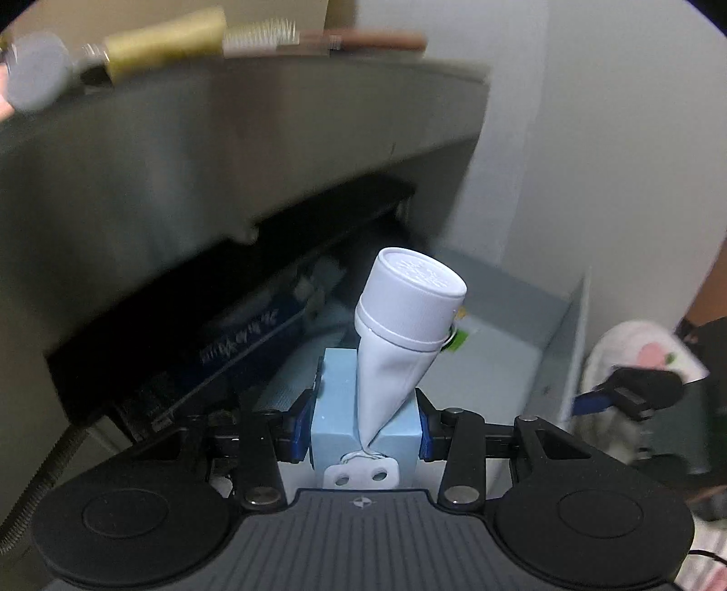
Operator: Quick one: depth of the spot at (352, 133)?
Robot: 0.133 metres
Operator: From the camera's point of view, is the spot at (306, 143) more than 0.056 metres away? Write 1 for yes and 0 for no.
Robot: 1
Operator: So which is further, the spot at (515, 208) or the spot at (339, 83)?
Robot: the spot at (515, 208)
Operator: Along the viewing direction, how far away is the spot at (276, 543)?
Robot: 0.047 metres
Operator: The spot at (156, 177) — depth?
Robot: 0.070 metres
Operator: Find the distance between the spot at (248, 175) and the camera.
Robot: 0.098 metres
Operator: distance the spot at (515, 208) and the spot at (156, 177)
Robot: 0.395 metres
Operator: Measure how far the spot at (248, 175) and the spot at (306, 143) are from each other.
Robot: 0.028 metres
